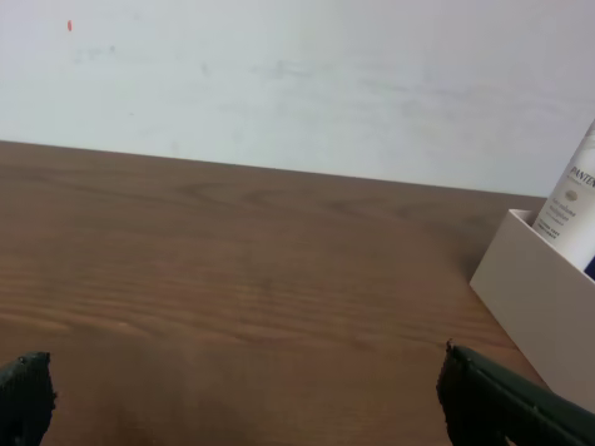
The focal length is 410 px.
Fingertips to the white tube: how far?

The distance separating the white tube from the fingertips is 13.9 inches.

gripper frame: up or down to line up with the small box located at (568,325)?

In the tool frame, the vertical direction toward the small box located at (568,325) is down.

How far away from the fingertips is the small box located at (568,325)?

Right now, the small box is 12.9 inches from the gripper tips.

